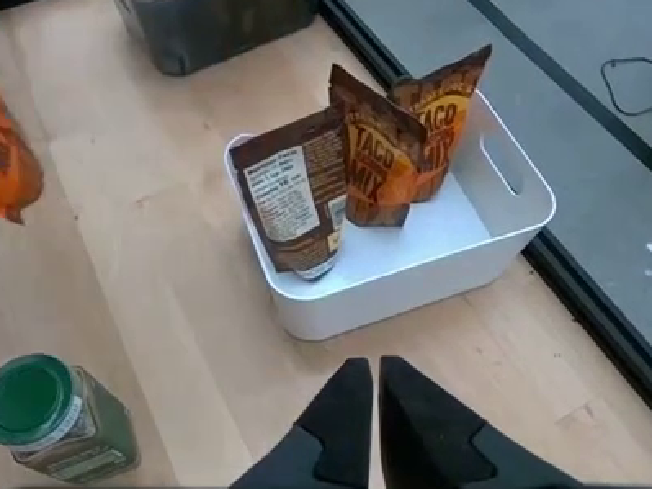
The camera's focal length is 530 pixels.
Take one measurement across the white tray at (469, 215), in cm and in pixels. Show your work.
Actual size ≈ 20.5 cm
Opposite edges: (272, 290), (531, 164)
Apparent size = √((531 − 272)² + (290 − 164)²) = 288 px
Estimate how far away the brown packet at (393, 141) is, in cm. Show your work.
Actual size ≈ 5.1 cm
Opposite edges: (349, 148), (423, 138)
Apparent size = √((423 − 349)² + (148 − 138)²) = 75 px
Depth = focal length × actual size ÷ apparent size = 530 × 5.1 ÷ 75 = 36.0 cm
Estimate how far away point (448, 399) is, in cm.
8.4
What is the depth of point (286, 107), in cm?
49.4
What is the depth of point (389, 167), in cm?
37.3
